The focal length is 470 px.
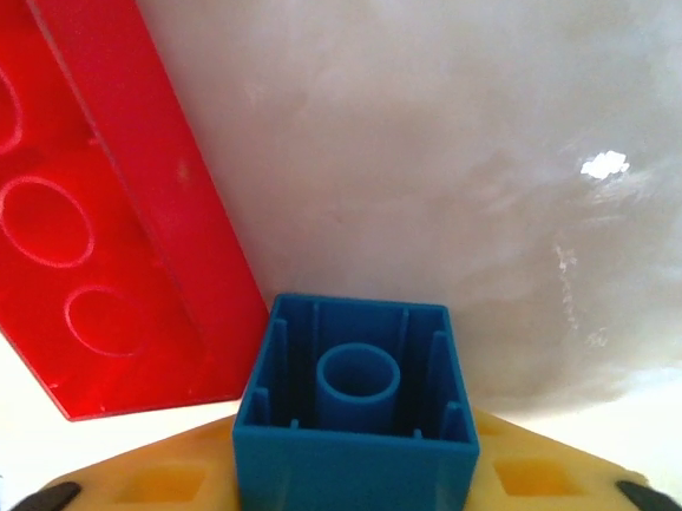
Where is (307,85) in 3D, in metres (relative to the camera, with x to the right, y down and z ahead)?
(-0.005, -0.025, 0.068)

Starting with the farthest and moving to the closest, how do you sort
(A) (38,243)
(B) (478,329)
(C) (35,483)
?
(C) (35,483)
(B) (478,329)
(A) (38,243)

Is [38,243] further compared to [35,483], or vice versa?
[35,483]

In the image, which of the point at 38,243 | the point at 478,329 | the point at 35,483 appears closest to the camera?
the point at 38,243

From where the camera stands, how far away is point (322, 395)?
72 millimetres

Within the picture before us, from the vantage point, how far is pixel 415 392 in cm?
8.4

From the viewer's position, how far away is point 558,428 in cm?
9.5

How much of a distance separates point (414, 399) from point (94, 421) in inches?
3.08

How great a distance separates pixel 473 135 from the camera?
2.71 inches

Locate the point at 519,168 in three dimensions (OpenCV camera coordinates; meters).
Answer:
(0.027, -0.013, 0.071)

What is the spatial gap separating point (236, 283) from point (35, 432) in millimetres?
84

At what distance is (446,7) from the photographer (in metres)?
0.06

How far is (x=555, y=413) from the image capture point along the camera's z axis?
3.68 inches

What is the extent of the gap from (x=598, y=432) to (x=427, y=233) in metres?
0.06

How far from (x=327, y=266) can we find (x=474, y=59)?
0.04 m

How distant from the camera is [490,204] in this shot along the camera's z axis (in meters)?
0.07

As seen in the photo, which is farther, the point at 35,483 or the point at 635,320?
the point at 35,483

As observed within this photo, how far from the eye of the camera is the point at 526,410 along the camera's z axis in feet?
0.31

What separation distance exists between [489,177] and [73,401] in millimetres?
74

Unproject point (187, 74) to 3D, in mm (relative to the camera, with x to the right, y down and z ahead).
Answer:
(-23, -27, 69)

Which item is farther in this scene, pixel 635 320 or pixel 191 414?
pixel 191 414

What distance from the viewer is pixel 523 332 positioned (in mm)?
85

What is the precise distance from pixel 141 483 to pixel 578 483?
63mm
